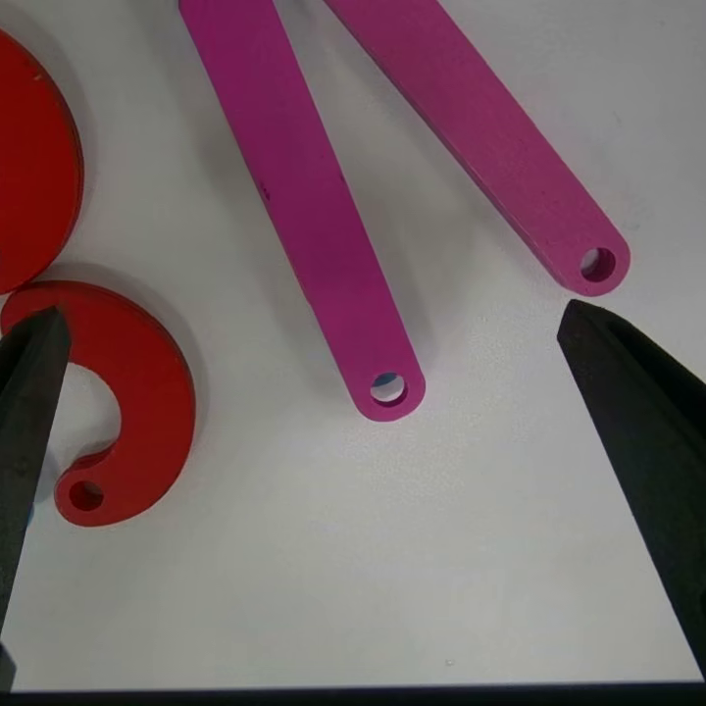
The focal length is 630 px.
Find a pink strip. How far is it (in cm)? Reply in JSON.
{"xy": [411, 37], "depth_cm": 14.6}
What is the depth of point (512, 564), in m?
0.198
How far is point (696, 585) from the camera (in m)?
0.084
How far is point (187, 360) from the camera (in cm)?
17.6
